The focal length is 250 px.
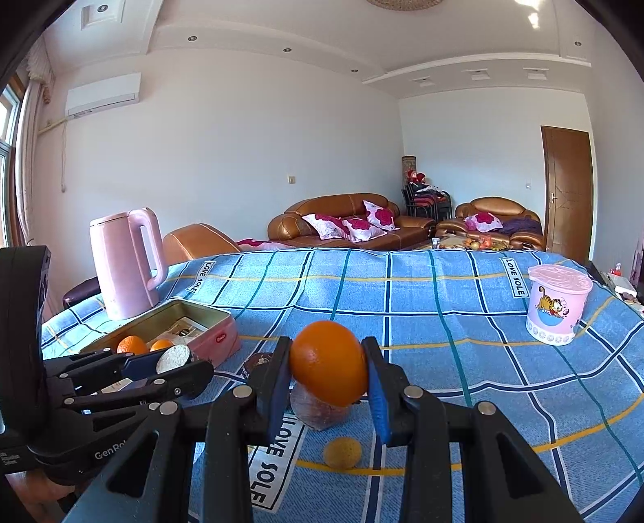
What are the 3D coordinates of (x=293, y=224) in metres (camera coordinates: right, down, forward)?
(-0.292, -0.378, 2.522)

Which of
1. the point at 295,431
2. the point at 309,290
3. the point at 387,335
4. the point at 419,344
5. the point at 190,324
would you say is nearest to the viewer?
the point at 295,431

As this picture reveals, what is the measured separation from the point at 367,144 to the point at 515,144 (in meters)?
2.442

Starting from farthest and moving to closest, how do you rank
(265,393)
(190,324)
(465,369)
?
(190,324) > (465,369) > (265,393)

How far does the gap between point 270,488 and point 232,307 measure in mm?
330

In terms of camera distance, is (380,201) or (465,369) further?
(380,201)

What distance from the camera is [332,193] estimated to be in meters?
3.240

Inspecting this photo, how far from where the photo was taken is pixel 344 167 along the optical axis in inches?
130.66

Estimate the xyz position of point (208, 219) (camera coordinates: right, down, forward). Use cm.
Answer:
(-112.0, -42.7, 226.8)

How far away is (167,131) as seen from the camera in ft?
6.008

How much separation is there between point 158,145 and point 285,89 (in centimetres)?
166.1

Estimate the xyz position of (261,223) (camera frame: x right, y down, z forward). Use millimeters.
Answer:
(-654, -422, 2661)

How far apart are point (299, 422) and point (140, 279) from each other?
44.0 cm

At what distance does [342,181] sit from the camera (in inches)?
130.95

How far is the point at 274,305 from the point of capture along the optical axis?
39.7 cm

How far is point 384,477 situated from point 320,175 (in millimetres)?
3216

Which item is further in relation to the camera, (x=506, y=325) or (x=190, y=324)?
(x=190, y=324)

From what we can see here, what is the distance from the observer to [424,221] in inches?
129.86

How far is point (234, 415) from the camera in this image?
0.060 m

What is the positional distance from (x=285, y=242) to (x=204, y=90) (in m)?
1.901

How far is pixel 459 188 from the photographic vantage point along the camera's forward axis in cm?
358.6

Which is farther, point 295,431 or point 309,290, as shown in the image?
point 309,290

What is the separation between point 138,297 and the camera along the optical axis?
16.16 inches
